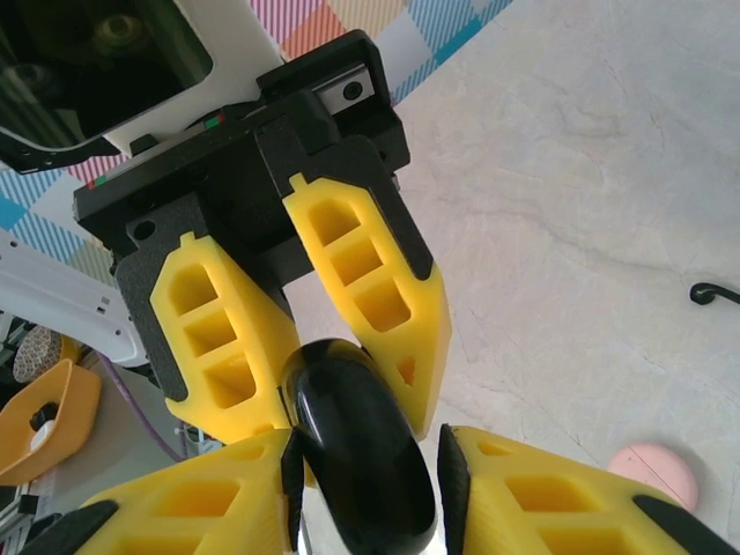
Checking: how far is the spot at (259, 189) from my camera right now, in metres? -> 0.130 m.
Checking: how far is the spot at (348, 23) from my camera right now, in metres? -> 0.651 m.
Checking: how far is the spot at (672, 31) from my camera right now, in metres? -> 0.461 m.
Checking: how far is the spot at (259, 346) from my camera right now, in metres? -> 0.103 m.
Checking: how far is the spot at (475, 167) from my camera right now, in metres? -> 0.530 m.
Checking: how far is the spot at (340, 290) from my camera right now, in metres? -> 0.104 m.
